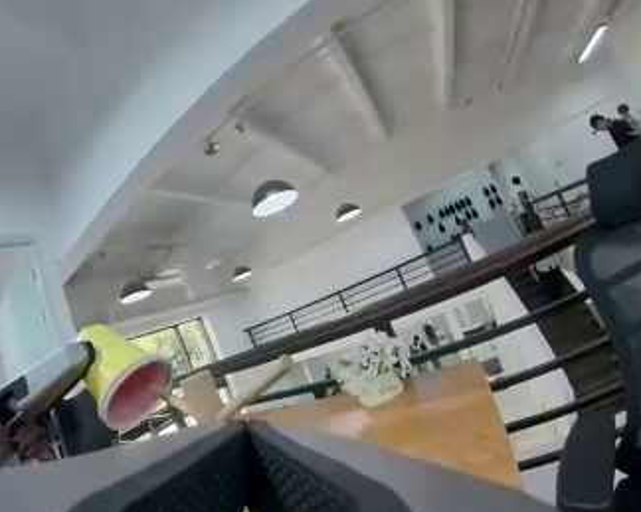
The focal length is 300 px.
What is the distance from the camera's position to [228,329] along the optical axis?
22.983ft

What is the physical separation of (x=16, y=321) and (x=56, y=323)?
42.9cm

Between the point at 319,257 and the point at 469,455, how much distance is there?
6314 millimetres

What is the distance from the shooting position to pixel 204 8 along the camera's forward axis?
125.0 cm

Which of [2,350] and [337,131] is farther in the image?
[337,131]

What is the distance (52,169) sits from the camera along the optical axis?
6.239ft

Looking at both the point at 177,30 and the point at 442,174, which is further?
the point at 442,174

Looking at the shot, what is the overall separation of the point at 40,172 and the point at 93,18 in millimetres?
1394

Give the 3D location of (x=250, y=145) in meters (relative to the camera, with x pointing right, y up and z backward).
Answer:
(-1.036, 1.732, -4.385)

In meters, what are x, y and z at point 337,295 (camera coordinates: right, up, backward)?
(0.381, -0.866, -6.577)

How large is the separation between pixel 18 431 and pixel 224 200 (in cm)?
533.4

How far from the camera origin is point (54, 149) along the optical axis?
6.162 feet

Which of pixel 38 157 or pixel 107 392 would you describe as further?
pixel 38 157

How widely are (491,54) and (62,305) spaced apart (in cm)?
667.4

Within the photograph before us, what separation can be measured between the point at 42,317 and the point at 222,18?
7.504 ft

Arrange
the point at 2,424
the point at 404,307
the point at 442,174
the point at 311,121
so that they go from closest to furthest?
1. the point at 2,424
2. the point at 404,307
3. the point at 311,121
4. the point at 442,174

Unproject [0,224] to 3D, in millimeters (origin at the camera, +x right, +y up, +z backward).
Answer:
(-2374, 300, -1453)

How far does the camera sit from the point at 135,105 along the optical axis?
4.746 ft

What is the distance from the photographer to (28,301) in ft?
5.084

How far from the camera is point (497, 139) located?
5798mm

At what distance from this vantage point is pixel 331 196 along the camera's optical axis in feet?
21.653

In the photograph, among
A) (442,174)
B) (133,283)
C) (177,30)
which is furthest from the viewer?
(442,174)

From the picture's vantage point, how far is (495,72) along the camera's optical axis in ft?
16.243
